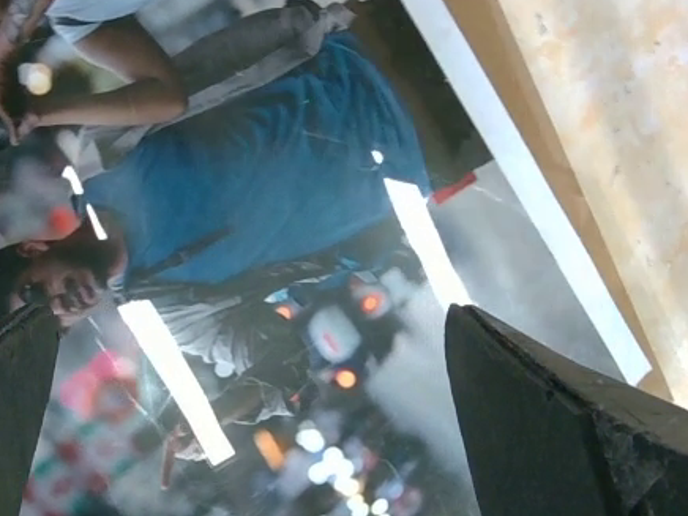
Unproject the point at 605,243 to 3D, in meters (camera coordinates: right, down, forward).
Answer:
(0.124, -0.007, 0.348)

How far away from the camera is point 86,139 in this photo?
239 millimetres

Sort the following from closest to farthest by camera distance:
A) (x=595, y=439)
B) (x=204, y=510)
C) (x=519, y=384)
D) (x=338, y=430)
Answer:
1. (x=595, y=439)
2. (x=519, y=384)
3. (x=204, y=510)
4. (x=338, y=430)

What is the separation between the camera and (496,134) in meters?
0.31

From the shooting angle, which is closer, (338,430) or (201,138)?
(201,138)

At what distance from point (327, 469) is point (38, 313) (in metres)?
0.20

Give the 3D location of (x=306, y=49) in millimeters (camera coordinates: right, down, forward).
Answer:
(-15, -83, 269)

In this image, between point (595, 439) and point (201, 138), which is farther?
point (201, 138)

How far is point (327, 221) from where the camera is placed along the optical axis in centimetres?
28.5

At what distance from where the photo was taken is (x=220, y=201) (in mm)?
264

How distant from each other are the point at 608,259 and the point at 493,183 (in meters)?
0.08

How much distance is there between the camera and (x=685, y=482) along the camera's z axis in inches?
2.83

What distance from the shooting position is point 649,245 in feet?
1.19

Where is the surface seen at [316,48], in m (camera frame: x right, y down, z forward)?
(-0.012, -0.084, 0.271)

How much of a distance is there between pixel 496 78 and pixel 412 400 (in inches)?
5.81

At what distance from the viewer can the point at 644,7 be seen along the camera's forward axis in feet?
1.12

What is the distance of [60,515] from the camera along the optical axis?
0.840ft

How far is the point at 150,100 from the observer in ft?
0.81

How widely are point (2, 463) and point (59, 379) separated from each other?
14.6cm

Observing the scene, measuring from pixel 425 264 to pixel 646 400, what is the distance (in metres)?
0.21

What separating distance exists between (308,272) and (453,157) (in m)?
0.08

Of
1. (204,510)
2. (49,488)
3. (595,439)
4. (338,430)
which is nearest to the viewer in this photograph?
(595,439)

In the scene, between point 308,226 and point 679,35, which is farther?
point 679,35
